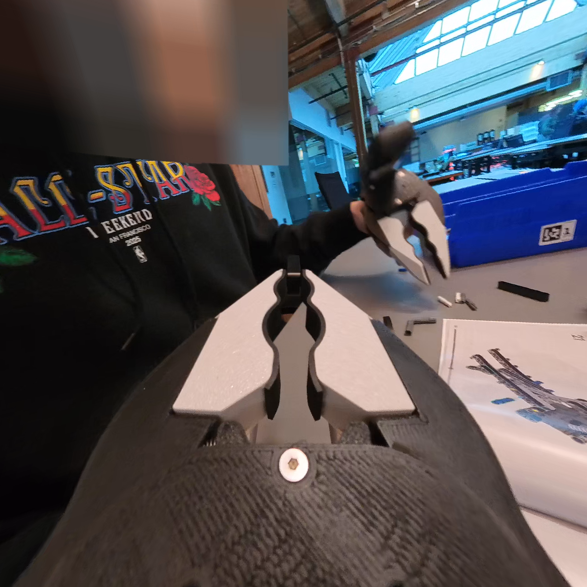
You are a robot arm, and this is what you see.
What's the depth to point (353, 49)?
Answer: 164.9 inches
How far are point (166, 315) and point (540, 248) from each other?
Answer: 20.7 inches
From where this photo was taken, how far away is point (124, 351)?
Answer: 8.6 inches
Estimate depth: point (540, 248).
Answer: 14.6 inches
Depth to point (451, 259), please.
Answer: 15.9 inches
What's the depth of point (87, 350) in this frame?
Answer: 7.8 inches
What depth does the camera see point (415, 10) at?
Answer: 146.8 inches
How far from the camera would you say point (166, 315) is?
Answer: 10.1 inches
